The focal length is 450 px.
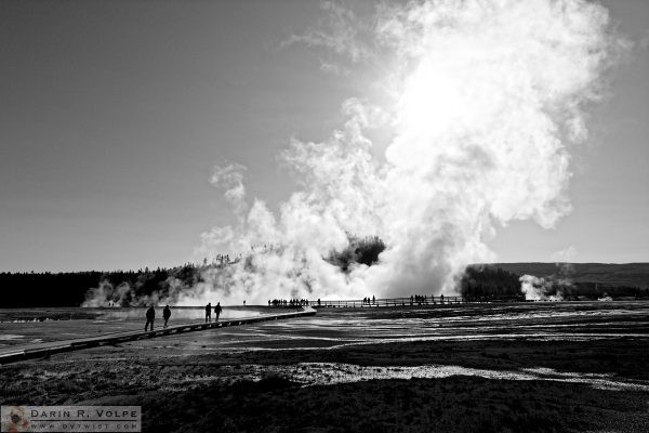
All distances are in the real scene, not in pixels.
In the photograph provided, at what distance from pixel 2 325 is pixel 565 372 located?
164 ft

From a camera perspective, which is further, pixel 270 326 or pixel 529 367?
pixel 270 326

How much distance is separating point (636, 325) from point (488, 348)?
1576cm

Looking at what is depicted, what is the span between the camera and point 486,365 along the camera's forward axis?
50.7ft

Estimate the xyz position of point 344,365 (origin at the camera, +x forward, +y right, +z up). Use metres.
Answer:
(15.98, 0.71, -5.25)

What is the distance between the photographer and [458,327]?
32250 mm

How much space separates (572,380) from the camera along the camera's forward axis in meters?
12.8

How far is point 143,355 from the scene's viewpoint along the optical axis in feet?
64.2

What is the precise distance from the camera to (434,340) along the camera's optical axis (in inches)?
933

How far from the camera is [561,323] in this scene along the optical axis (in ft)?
107

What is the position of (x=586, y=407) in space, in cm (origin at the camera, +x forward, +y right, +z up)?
(1001, 581, -423)

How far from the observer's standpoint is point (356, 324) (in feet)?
129

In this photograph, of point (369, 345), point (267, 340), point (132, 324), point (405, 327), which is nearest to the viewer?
point (369, 345)

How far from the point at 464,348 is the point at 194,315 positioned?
4967 centimetres

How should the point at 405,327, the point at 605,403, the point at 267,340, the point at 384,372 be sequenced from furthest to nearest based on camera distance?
the point at 405,327, the point at 267,340, the point at 384,372, the point at 605,403

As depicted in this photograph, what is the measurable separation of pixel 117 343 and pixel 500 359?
782 inches

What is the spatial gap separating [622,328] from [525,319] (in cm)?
1073

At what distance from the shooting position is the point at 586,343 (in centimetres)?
2036

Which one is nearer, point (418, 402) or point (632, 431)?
point (632, 431)

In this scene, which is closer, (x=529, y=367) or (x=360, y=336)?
(x=529, y=367)

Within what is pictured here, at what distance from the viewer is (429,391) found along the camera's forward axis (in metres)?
11.7

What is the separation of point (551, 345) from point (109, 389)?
17.7m

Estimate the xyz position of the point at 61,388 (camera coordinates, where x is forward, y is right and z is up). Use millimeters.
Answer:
(12867, -7495, -4879)
